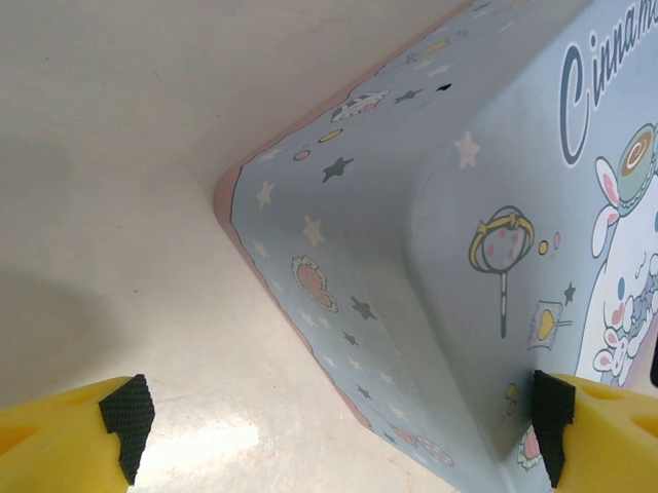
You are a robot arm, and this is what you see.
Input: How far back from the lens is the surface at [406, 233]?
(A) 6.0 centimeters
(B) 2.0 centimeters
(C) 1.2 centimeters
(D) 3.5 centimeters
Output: A
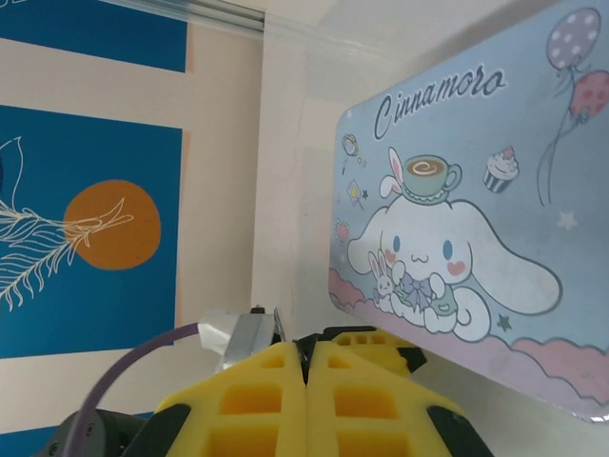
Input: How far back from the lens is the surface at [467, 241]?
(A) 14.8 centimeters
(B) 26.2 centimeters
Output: A
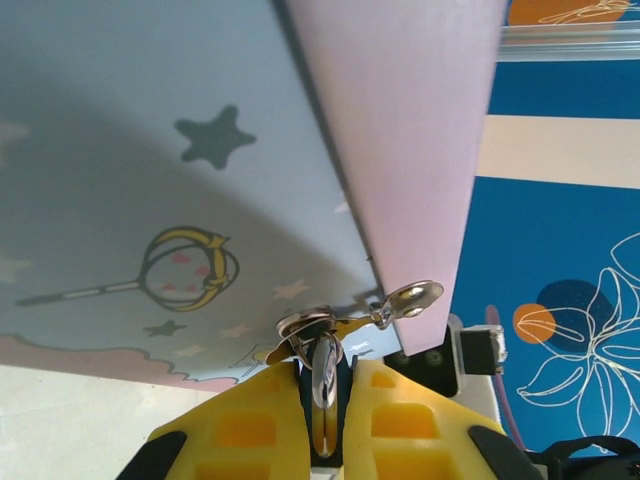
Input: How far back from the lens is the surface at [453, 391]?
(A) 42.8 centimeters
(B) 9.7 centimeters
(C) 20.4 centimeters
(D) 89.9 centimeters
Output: C
